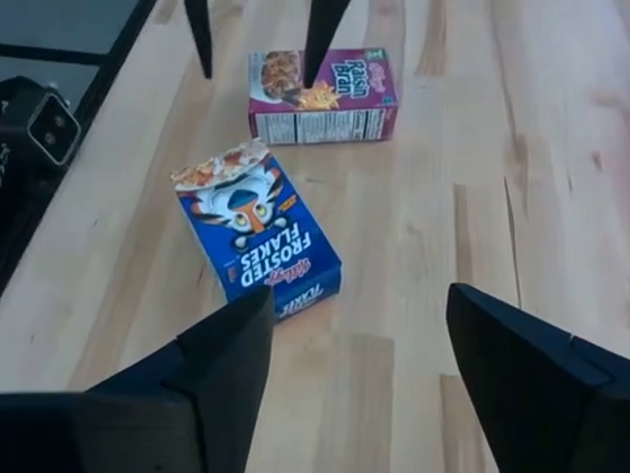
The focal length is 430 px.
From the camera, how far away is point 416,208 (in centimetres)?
33.9

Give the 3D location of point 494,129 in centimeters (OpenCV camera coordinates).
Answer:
(16.3, -9.7, 38.0)

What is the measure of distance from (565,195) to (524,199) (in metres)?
0.036

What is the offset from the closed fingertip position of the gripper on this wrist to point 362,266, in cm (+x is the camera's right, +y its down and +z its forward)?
(2.1, 0.4, 20.5)

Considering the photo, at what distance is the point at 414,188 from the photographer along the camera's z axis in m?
0.348

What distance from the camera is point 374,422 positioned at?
0.859ft

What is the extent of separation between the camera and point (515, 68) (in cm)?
42.0

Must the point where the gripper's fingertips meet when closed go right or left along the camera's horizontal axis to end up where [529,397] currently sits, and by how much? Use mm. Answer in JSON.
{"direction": "right", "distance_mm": 22}

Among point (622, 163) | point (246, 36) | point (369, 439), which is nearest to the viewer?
point (369, 439)

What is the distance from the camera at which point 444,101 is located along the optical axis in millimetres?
397

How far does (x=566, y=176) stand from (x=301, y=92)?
23.4 cm

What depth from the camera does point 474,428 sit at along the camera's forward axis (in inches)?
10.20

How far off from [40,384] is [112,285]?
7.3 centimetres

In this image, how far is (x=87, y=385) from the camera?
0.899 feet

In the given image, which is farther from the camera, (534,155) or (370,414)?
(534,155)

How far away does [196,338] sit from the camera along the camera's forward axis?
2.99 inches

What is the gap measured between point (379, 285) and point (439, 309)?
0.044 meters

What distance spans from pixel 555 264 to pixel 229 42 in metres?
0.368

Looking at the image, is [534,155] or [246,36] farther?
[246,36]

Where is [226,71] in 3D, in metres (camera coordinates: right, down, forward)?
(-0.086, -0.160, 0.416)

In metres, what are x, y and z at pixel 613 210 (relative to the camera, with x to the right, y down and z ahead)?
(0.243, -0.021, 0.337)

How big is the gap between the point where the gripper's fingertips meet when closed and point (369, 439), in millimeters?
183

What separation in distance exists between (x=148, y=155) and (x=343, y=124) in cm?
16.6

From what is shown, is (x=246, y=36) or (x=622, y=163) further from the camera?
(x=246, y=36)

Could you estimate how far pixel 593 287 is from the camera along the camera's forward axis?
0.304 m

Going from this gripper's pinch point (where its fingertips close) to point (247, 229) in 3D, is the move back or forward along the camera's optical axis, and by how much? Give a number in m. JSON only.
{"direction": "forward", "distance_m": 0.174}

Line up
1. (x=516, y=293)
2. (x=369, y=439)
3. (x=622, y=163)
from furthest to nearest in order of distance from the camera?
(x=622, y=163) > (x=516, y=293) > (x=369, y=439)
